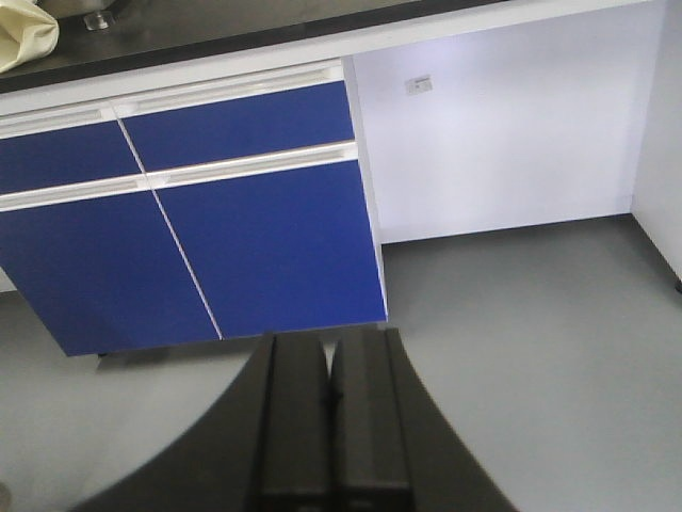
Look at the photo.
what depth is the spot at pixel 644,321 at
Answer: 111.4 centimeters.
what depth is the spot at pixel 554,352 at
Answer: 110.5 centimeters.
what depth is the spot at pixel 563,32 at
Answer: 112.1 centimeters.
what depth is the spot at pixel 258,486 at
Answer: 7.1 centimeters.
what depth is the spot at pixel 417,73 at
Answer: 118.8 centimeters.
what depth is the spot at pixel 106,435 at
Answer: 115.9 centimeters.
